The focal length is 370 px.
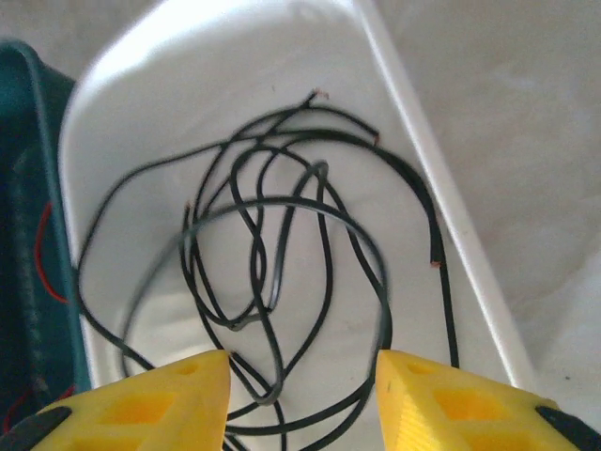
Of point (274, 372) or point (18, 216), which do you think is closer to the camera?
point (274, 372)

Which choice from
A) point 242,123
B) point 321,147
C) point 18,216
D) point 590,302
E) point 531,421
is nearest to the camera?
point 531,421

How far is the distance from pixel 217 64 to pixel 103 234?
10.6 centimetres

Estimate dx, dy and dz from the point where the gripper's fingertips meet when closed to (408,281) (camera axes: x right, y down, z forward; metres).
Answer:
(0.048, -0.012, 0.073)

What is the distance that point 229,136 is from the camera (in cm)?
21.8

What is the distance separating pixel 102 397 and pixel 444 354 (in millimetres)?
135

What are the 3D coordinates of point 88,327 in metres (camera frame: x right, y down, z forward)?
(-0.094, 0.043, 0.162)

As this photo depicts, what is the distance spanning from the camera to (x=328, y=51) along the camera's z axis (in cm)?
18.8

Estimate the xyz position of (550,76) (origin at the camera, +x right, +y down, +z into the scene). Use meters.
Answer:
(0.102, -0.062, 0.149)

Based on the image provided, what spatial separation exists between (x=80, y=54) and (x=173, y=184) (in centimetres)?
16.8

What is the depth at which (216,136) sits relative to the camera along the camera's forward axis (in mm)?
221

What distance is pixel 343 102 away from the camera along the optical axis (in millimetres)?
187

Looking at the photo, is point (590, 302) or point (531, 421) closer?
point (531, 421)

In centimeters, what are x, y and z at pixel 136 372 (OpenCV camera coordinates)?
(-7.7, 6.7, 17.2)

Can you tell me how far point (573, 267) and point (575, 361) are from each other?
1.39 inches

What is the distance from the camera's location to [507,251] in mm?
151

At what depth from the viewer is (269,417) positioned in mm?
192

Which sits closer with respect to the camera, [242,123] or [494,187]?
[494,187]

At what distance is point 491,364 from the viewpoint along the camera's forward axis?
0.148 meters

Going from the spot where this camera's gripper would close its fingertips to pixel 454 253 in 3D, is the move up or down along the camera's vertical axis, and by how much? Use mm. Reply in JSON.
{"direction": "up", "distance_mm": 25}

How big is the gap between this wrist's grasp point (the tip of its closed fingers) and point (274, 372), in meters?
0.109

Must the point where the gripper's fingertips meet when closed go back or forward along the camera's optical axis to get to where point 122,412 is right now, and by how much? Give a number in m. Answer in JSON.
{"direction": "back", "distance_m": 0.025}

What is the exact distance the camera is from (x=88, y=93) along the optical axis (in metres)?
0.182

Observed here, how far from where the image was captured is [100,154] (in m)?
0.194

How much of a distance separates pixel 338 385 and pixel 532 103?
0.496 feet

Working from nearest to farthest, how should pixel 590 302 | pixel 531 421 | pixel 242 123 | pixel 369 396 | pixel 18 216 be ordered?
pixel 531 421 < pixel 590 302 < pixel 369 396 < pixel 242 123 < pixel 18 216

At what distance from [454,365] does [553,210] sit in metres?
0.074
